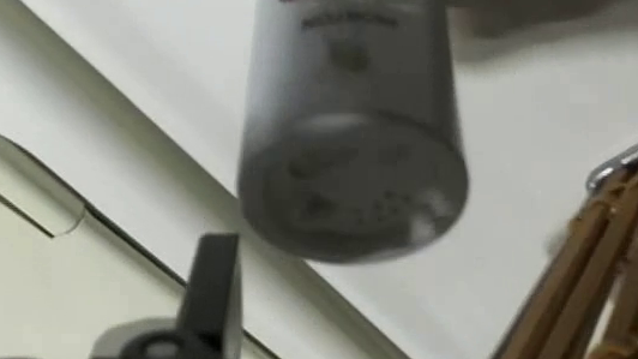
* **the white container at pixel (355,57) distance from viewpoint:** 0.153 m.
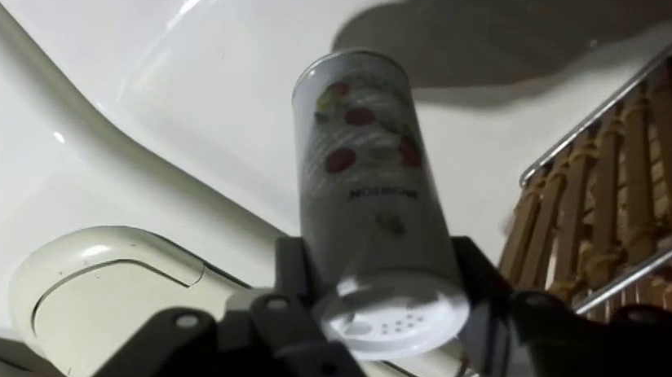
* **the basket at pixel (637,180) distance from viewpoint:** 0.230 m.
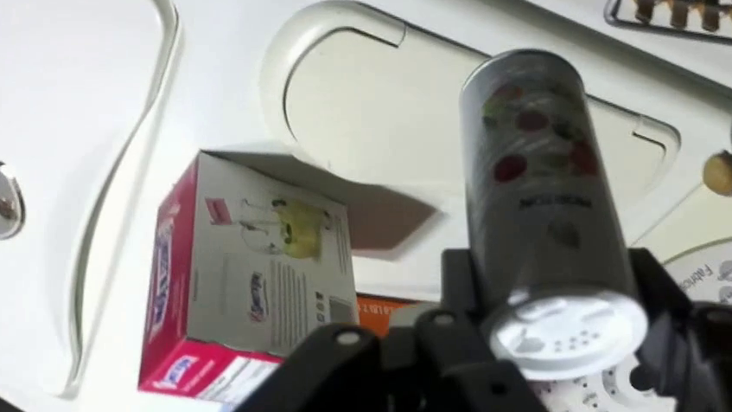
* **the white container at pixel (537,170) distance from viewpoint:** 0.158 m.
